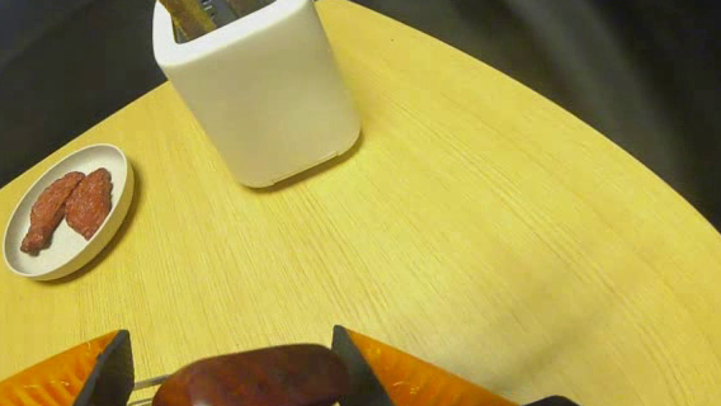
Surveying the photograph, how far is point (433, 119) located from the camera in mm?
358

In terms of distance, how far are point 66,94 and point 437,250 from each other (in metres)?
0.604

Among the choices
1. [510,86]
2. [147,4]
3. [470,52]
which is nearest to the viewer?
[510,86]

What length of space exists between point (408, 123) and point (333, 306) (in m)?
0.192

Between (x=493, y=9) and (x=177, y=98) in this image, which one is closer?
(x=177, y=98)

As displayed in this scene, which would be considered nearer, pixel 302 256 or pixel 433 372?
pixel 433 372

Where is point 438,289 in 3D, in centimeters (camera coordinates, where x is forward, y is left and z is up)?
(26.3, -5.4, -6.4)

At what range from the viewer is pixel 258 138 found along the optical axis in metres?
0.295

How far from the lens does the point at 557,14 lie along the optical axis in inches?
22.21

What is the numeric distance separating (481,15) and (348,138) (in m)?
0.519

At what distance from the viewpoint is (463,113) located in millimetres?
353

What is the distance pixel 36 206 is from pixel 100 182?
0.392 ft

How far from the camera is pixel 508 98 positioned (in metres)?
0.352

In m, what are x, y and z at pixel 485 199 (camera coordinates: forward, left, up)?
(0.296, -0.095, 0.001)

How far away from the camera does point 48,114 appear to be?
0.501 meters

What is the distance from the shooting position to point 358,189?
33.0 cm

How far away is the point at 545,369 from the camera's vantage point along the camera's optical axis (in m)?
0.212
